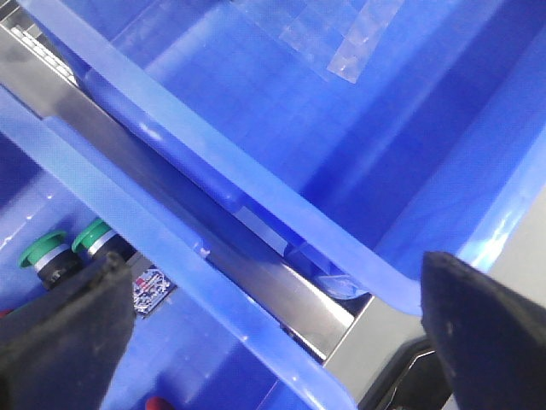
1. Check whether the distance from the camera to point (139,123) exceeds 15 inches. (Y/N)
N.
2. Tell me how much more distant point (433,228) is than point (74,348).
7.2 inches.
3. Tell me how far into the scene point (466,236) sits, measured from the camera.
8.0 inches.
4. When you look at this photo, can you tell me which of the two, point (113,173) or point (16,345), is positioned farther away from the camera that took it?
Point (113,173).
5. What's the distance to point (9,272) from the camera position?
12.8 inches.
